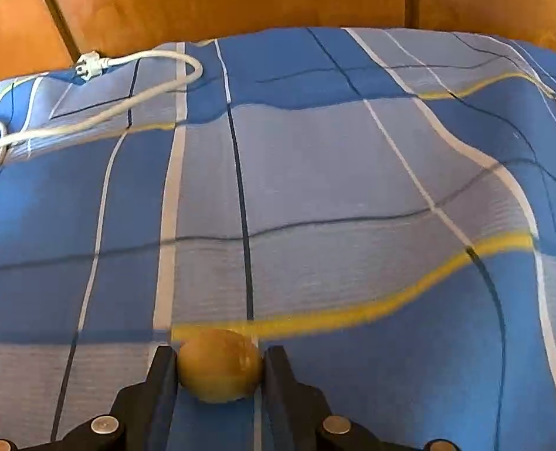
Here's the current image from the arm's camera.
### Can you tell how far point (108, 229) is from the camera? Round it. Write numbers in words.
Eighteen centimetres

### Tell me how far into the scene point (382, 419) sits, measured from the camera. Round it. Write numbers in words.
Ten centimetres

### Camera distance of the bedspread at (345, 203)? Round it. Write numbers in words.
Eighteen centimetres

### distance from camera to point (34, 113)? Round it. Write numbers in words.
Twenty-eight centimetres

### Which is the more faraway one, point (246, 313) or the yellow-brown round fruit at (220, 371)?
Point (246, 313)

